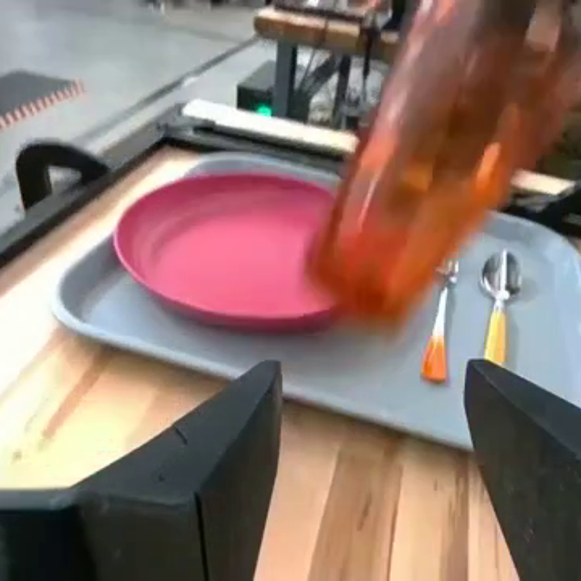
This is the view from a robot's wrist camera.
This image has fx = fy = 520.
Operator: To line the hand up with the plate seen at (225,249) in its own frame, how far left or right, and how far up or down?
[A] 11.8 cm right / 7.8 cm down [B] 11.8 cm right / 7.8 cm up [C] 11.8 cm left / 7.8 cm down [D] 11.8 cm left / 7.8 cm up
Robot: C
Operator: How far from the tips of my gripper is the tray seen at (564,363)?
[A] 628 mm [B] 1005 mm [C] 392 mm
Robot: C
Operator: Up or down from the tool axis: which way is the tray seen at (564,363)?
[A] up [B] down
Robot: B
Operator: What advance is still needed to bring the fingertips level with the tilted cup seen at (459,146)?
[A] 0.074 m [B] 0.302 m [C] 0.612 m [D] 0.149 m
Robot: D
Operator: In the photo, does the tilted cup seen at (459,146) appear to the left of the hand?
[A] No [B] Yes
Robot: A
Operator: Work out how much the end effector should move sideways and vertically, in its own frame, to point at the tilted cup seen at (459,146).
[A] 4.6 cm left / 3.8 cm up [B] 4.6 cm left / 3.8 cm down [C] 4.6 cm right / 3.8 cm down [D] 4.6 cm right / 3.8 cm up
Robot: D
